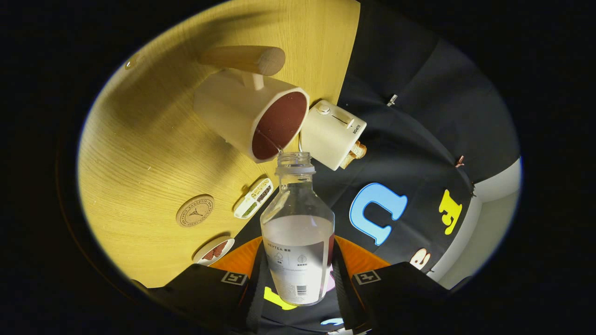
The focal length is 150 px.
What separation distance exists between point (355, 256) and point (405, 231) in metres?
0.83

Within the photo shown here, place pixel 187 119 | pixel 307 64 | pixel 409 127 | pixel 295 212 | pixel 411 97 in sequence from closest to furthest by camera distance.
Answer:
1. pixel 295 212
2. pixel 187 119
3. pixel 307 64
4. pixel 411 97
5. pixel 409 127

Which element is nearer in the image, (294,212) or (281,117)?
(294,212)

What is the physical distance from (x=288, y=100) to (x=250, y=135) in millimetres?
74

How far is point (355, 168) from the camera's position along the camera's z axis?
75.4cm

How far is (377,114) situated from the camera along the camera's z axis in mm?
851

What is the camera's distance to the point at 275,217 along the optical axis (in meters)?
0.10

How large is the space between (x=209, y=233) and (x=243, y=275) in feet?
1.10

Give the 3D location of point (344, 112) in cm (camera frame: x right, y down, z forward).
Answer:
(11.8, -19.8, 38.8)

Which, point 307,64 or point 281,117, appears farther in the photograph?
point 307,64

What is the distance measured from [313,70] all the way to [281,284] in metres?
0.42

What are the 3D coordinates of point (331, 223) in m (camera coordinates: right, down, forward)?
(0.022, 0.043, 0.109)

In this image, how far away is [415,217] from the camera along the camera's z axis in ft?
2.20

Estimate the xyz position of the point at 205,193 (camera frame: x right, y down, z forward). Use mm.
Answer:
(-171, 40, 227)

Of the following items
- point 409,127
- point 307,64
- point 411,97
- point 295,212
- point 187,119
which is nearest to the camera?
point 295,212

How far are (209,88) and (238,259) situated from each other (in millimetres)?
162

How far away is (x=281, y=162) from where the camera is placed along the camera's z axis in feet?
0.37

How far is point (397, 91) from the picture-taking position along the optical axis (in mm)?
668

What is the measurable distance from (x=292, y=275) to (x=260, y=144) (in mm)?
135

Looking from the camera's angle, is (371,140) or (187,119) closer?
(187,119)

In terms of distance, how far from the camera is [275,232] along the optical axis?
0.10 metres

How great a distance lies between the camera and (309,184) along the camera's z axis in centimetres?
11.6

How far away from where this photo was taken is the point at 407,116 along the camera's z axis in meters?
0.80
